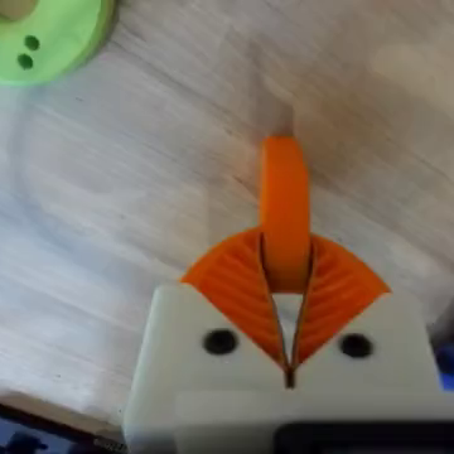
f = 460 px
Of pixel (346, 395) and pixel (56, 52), pixel (346, 395) is higher.
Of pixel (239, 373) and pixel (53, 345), pixel (53, 345) is lower.
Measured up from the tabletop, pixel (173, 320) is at 0.149 meters.
